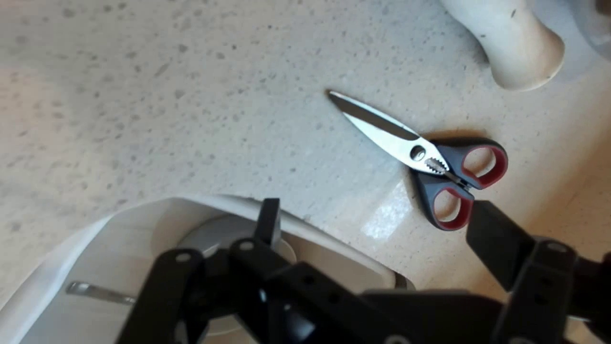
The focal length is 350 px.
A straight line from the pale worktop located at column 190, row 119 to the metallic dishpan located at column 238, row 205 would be 6.8 centimeters long.
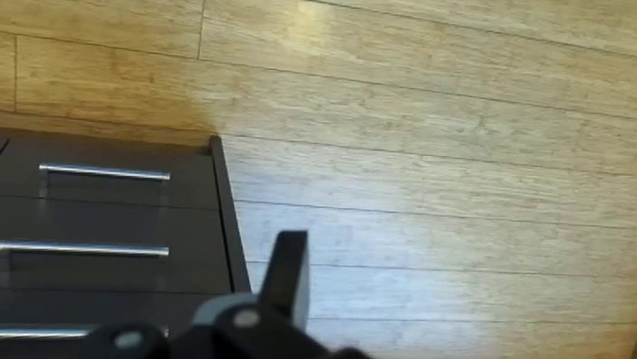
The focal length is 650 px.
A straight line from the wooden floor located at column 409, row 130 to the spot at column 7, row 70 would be 75.9 centimeters long.
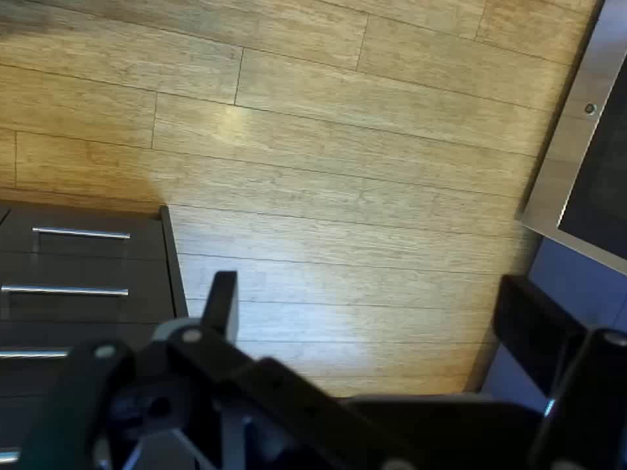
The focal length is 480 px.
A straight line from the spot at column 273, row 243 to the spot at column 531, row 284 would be 125.2 centimeters long.
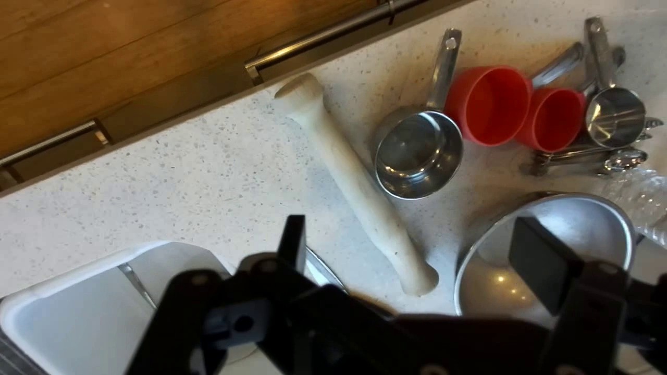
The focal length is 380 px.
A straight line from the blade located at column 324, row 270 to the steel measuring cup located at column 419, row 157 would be 17.6 centimeters long.
